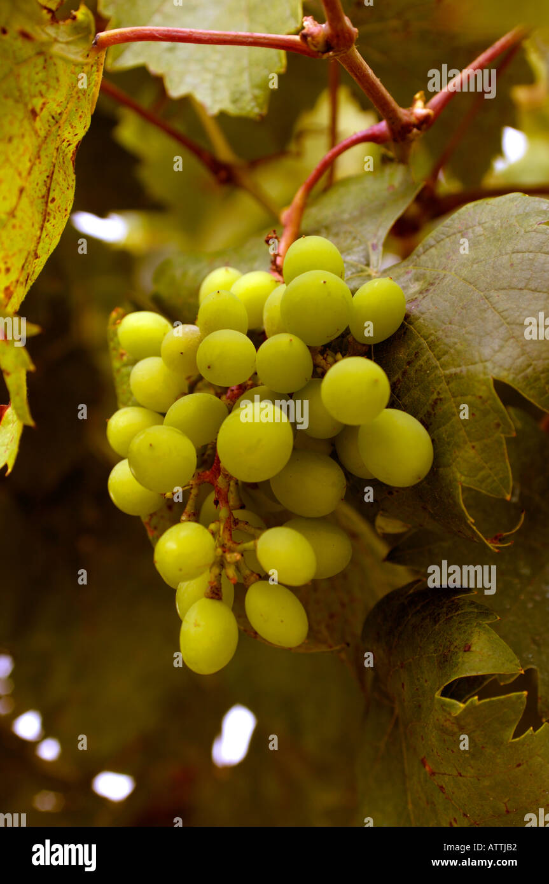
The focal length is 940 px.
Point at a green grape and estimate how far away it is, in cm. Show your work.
Pixel: (256, 442)
Endpoints: (231, 475), (278, 408)
Apparent size = sqrt((278 - 231)**2 + (475 - 408)**2) = 82 px
Real size ~ 1.8 cm
Distance from the camera = focal length * real size / apparent size = 940 * 1.8 / 82 = 20.6 cm
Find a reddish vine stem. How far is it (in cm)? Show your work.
Pixel: (201, 39)
Endpoints: (95, 35), (318, 53)
Apparent size = sqrt((318 - 95)**2 + (53 - 35)**2) = 224 px
Real size ~ 5.6 cm
Distance from the camera = focal length * real size / apparent size = 940 * 5.6 / 224 = 23.5 cm
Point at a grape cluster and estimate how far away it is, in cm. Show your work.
Pixel: (259, 437)
Endpoints: (199, 671), (312, 236)
Apparent size = sqrt((312 - 199)**2 + (671 - 236)**2) = 449 px
Real size ~ 10.3 cm
Distance from the camera = focal length * real size / apparent size = 940 * 10.3 / 449 = 21.6 cm
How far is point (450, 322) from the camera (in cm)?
22.2
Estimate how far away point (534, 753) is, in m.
0.217
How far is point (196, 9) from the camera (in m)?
0.305
